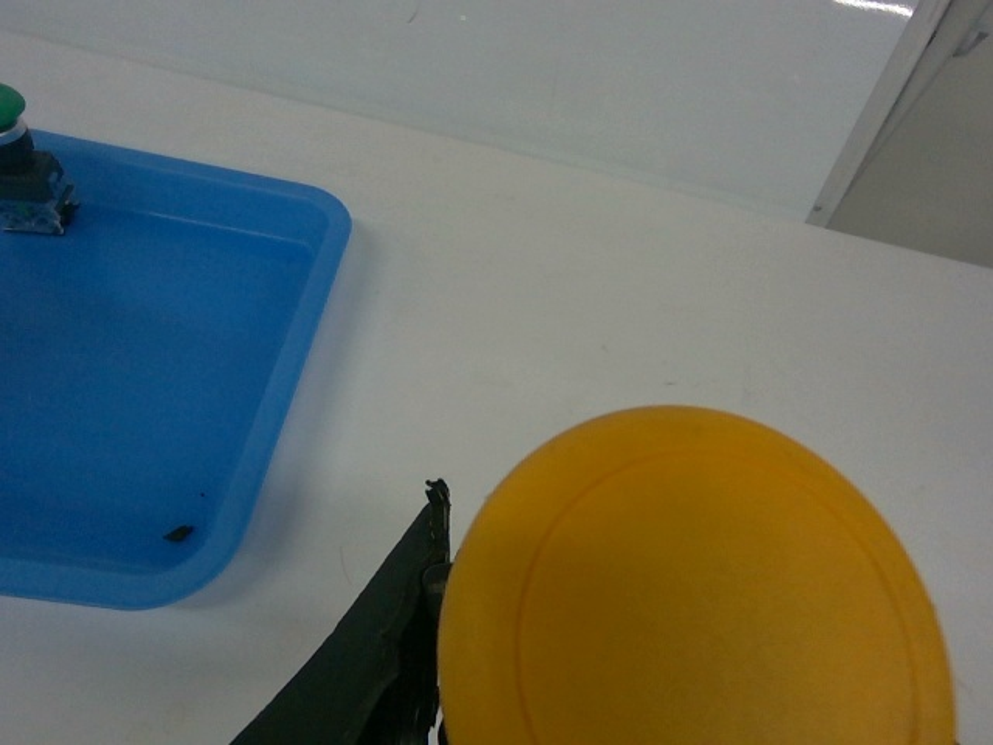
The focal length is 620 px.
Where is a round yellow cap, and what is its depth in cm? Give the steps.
Location: (689, 589)
Opposite edges: (450, 575), (917, 575)
Apparent size = 917 - 450 = 467 px
Actual size ≈ 4.9 cm
Depth = focal length × actual size / apparent size = 620 × 4.9 / 467 = 6.5 cm
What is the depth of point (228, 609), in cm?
26.2
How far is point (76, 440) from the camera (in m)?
0.293
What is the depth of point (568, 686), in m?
0.064
